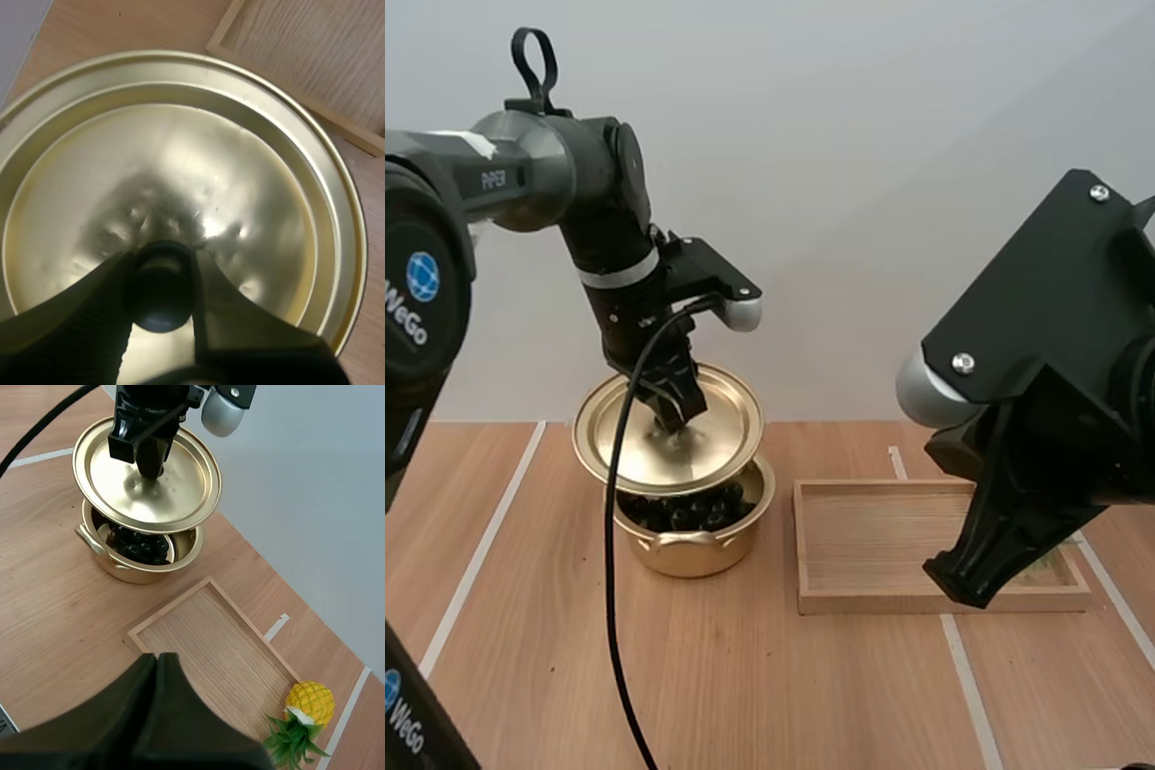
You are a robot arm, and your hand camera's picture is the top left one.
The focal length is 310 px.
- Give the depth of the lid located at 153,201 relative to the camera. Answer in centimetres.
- The camera is 13.8 centimetres from the lid located at 153,201.
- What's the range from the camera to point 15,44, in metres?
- The depth is 0.266 metres.
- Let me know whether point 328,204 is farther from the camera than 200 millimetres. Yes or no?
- No.
